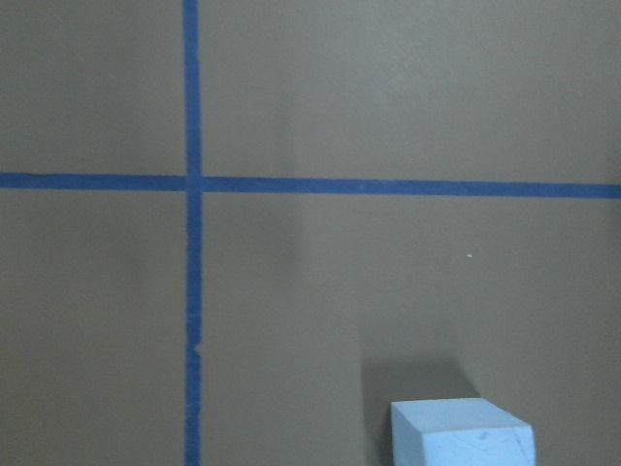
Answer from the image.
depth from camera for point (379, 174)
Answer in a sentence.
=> Judging by eye, point (379, 174) is 30.0 cm from the camera.
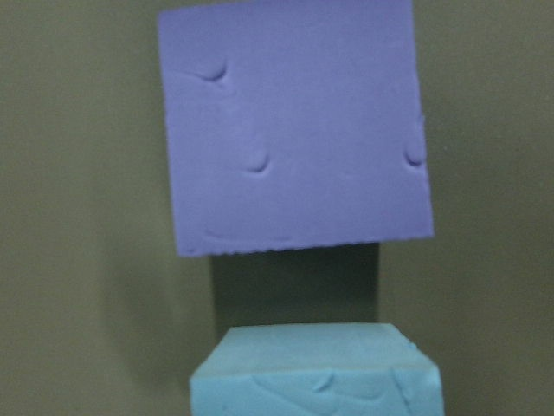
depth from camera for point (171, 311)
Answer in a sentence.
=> Judging by eye, point (171, 311) is 16.0 cm from the camera.
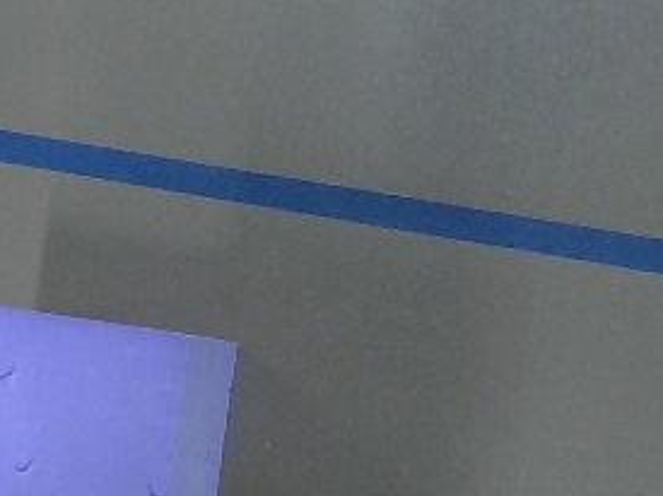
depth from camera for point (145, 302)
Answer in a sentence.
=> Judging by eye, point (145, 302) is 34.8 cm from the camera.
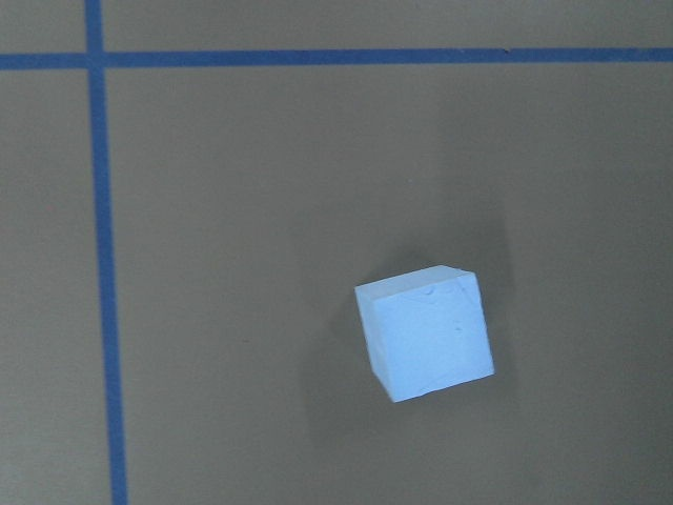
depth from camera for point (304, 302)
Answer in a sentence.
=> Judging by eye, point (304, 302) is 32.3 cm from the camera.
